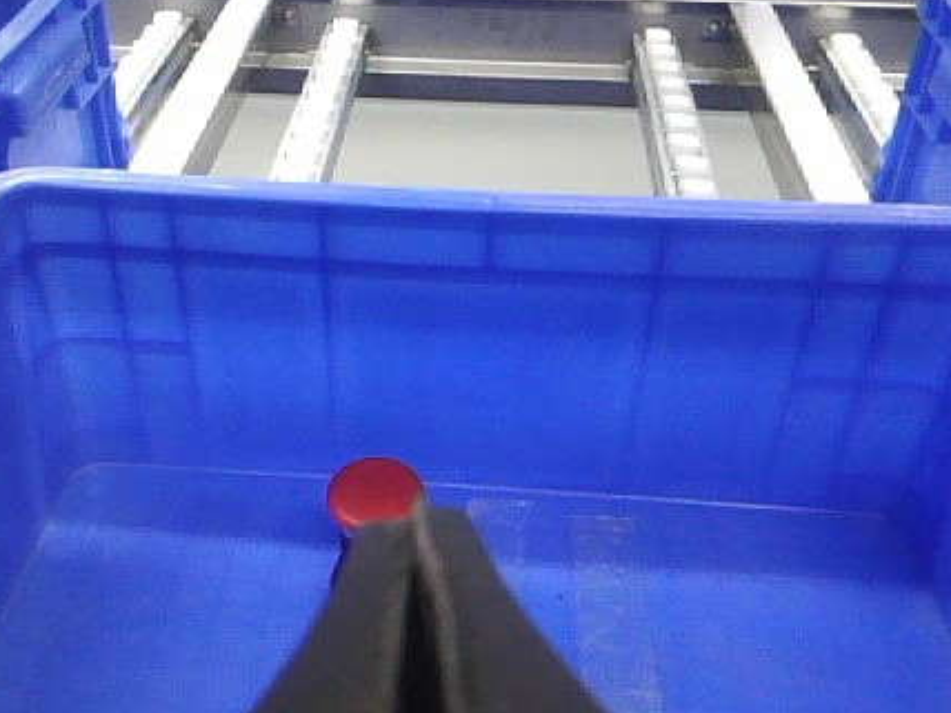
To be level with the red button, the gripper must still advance 28.0 cm.
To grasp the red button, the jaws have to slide left.
